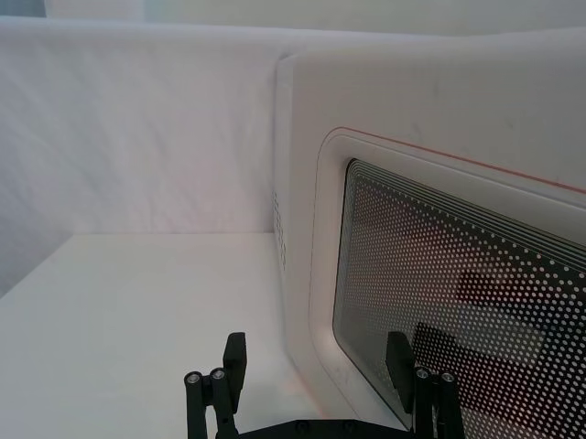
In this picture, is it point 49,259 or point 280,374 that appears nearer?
point 280,374

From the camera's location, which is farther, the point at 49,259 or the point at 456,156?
the point at 49,259

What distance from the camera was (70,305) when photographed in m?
0.38

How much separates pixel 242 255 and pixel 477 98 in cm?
41.3

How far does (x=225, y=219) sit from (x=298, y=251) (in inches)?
12.56

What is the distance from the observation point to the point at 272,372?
0.30 metres

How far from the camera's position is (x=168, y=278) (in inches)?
17.17

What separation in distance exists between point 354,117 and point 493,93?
0.07 m

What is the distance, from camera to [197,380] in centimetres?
15.3

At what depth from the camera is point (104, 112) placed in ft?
1.58

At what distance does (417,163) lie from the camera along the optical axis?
0.14 meters

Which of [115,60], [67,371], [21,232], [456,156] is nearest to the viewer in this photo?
[456,156]

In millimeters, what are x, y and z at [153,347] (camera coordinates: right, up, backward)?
(-130, -116, -328)

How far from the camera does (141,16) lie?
529 millimetres

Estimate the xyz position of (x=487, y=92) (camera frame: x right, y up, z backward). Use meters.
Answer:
(0.060, 0.040, -0.113)

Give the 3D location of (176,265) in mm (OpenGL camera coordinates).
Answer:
(-154, -59, -465)

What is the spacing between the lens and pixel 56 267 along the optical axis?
1.471 ft

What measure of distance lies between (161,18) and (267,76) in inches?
7.85

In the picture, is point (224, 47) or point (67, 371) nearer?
point (67, 371)

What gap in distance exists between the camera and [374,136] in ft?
0.55

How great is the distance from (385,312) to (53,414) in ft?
0.81

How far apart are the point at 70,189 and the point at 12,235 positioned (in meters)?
0.12

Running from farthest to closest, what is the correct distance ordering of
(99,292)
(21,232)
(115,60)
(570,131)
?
1. (21,232)
2. (115,60)
3. (99,292)
4. (570,131)
